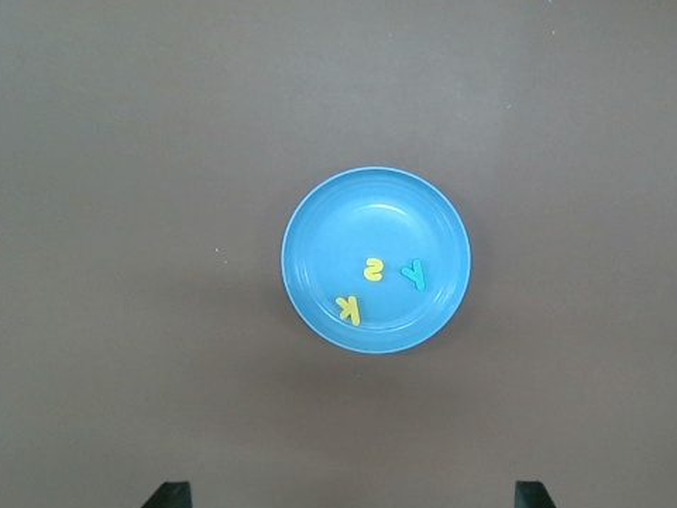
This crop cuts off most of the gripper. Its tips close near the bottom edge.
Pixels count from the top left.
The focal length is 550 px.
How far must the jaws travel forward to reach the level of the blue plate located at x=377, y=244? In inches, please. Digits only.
17.0
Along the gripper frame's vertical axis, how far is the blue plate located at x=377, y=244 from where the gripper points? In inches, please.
up 2.8
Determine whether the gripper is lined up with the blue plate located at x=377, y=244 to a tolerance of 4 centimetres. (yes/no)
no
